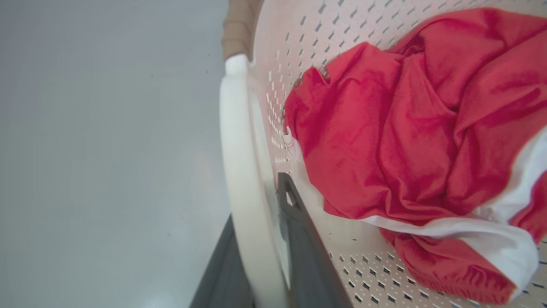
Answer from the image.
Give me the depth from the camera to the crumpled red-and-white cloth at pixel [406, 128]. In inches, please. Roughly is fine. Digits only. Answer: 6
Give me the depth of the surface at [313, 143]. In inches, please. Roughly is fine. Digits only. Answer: 8
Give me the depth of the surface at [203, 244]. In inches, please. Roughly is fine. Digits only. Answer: 8
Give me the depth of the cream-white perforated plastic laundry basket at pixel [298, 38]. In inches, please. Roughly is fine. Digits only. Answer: 5
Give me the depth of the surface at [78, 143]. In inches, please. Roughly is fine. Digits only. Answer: 10
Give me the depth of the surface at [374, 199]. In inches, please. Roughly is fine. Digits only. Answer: 7
